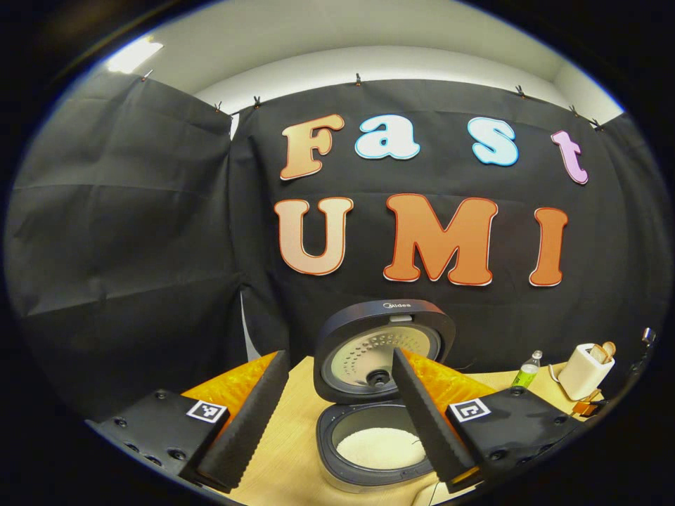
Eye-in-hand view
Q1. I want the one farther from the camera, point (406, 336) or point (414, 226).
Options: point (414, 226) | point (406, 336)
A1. point (414, 226)

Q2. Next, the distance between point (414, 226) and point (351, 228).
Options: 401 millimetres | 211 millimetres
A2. 211 millimetres

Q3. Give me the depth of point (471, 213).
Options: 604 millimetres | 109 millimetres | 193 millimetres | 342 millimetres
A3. 604 millimetres

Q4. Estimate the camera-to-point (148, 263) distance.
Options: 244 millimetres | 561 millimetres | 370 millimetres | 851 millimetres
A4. 561 millimetres

